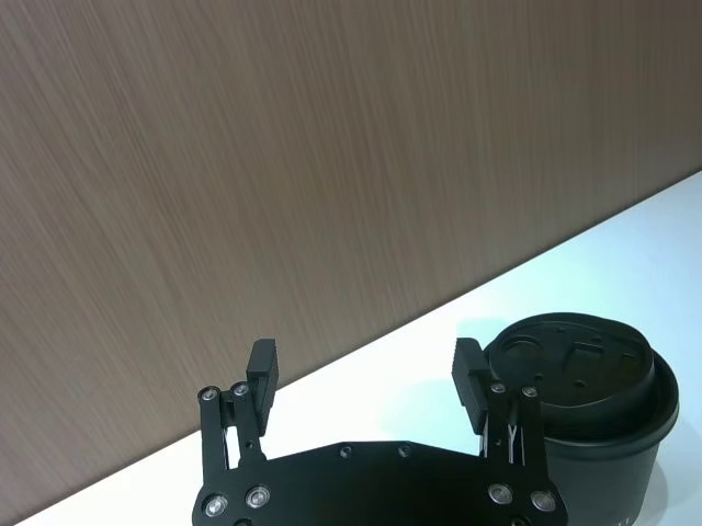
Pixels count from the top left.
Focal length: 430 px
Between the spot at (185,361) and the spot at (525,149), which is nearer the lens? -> spot at (185,361)
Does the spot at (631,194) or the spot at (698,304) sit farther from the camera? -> spot at (631,194)
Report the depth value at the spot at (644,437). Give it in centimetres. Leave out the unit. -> 17.5
